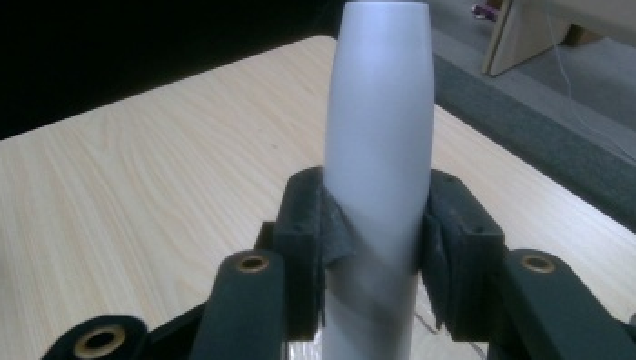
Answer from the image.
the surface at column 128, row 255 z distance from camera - 342 millimetres
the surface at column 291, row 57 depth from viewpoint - 563 millimetres
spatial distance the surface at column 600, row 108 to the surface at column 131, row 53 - 1805 millimetres
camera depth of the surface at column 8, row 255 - 343 millimetres
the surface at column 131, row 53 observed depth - 665 millimetres
